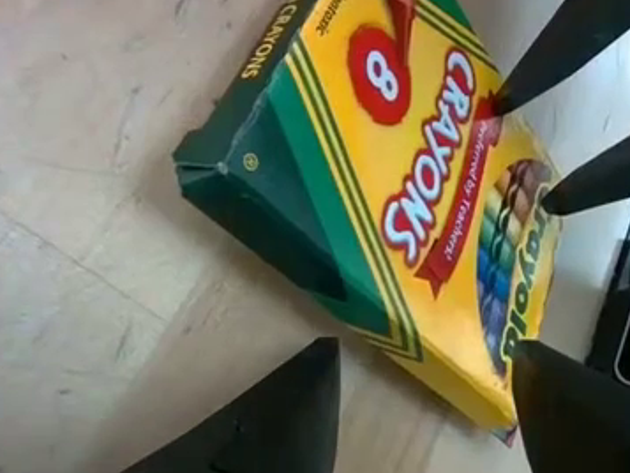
Query: What's the range from the camera to the point at [53, 256] in metres?
Result: Roughly 0.073 meters from the viewpoint.
Query: what depth is the point at [37, 217] at
Use metres.
Result: It's about 0.072 meters away.
Query: So is the point at [180, 399] further from the camera than 0.13 meters, would you say? Yes or no?
Result: No.
Query: For this image, determine the depth of the point at [389, 389]. Use metres.
Result: Close to 0.117 meters.
Query: Find out if the point at [110, 472] is farther than 0.1 meters from the camera
Yes or no?
Result: No.
Query: What distance separates the point at [131, 85] from the point at [57, 168] in metres?
Result: It comes to 0.015 meters.
Query: How far off is the point at [131, 85] from whoever took this picture in metres?
Result: Depth: 0.080 meters.
Query: Distance of the point at [57, 168] from the lens in metres?
Result: Around 0.073 meters.
